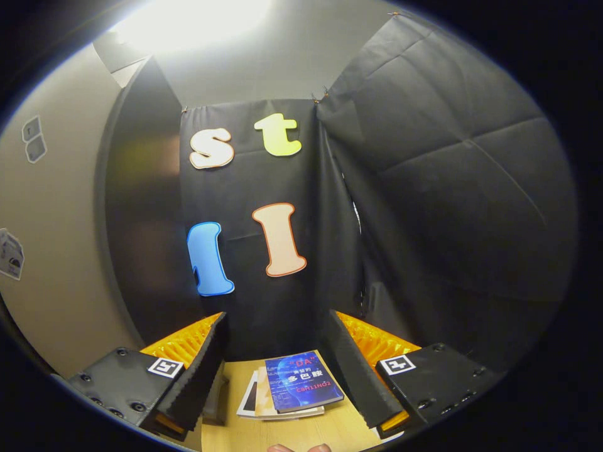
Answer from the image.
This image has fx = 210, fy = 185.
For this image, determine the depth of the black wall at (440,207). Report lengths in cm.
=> ~39.9 centimetres
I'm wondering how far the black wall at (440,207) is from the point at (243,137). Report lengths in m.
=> ~0.809 metres
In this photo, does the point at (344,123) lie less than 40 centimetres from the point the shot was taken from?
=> no
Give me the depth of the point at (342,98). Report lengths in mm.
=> ~674 millimetres
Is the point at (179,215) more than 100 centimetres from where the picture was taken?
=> no
